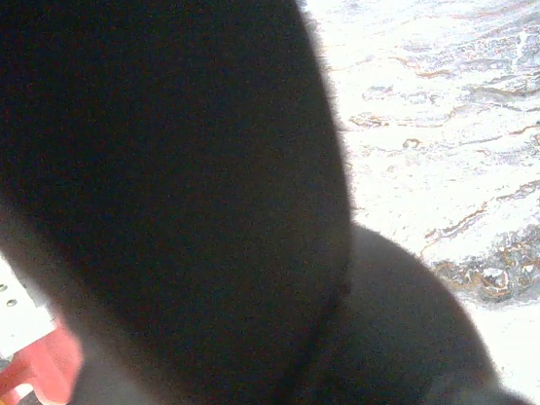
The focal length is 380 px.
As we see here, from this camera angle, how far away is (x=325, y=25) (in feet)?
1.551

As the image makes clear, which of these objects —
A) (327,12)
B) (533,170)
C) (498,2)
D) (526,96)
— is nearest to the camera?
(533,170)

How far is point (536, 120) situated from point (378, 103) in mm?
136

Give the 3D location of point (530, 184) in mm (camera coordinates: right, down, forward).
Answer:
(200, -14, 280)

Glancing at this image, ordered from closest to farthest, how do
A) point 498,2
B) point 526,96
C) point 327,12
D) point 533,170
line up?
point 533,170
point 526,96
point 498,2
point 327,12

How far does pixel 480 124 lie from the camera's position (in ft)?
1.061

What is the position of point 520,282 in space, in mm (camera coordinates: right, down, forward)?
(169, 54, 247)

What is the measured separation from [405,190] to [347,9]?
287mm

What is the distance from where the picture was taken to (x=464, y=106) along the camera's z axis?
33.9 cm

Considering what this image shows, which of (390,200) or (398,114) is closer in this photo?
(390,200)

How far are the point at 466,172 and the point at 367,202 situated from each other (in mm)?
83

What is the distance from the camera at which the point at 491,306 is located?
245 millimetres

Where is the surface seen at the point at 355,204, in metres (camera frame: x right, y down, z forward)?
(0.073, 0.002, 0.321)

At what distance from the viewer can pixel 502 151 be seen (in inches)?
11.91

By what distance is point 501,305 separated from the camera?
244 mm

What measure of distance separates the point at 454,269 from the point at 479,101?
0.547 ft

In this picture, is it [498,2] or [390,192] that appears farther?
[498,2]

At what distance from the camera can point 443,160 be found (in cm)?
31.7

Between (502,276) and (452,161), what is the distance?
10.4 centimetres

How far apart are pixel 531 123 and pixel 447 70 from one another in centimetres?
9.9

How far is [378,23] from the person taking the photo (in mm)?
442

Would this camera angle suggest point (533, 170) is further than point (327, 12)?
No

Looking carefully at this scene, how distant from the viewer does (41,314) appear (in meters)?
0.257
